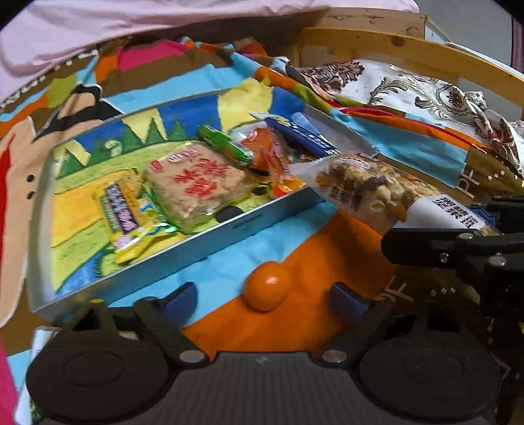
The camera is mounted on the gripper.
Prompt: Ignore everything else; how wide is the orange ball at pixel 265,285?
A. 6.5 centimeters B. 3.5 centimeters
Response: B

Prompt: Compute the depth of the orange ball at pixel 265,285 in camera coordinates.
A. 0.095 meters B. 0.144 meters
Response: B

